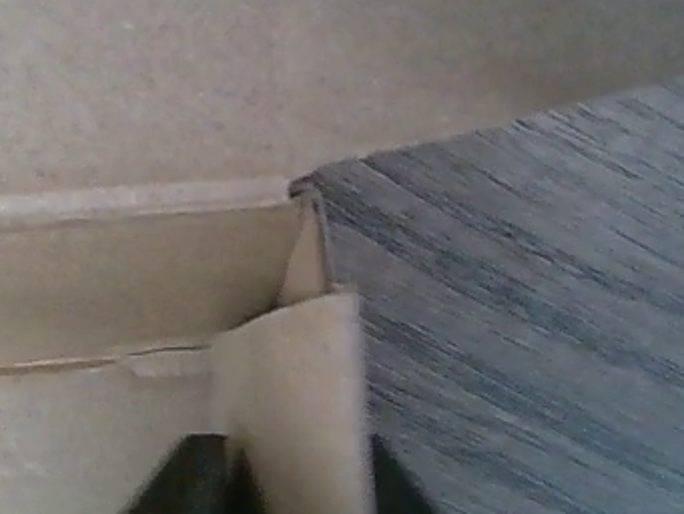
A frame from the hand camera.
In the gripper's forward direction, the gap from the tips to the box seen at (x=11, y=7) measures 49 millimetres.
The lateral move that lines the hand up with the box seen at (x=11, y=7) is 42 millimetres left.
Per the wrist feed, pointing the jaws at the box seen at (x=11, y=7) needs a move up.
